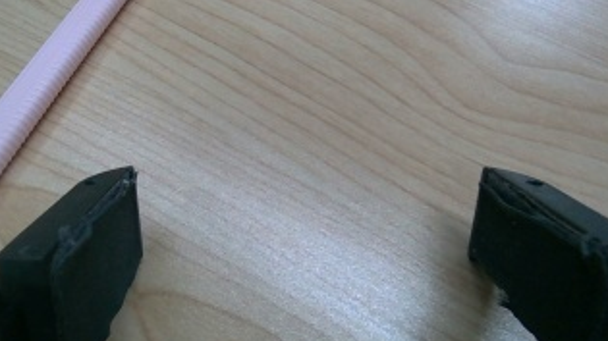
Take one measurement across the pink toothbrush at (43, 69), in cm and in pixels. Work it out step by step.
Actual size ≈ 1.1 cm
Opposite edges: (32, 61), (62, 85)
Size in pixels = √((62 − 32)² + (85 − 61)²) = 38 px
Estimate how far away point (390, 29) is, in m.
0.140
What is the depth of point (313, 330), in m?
0.095
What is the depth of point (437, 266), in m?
0.102
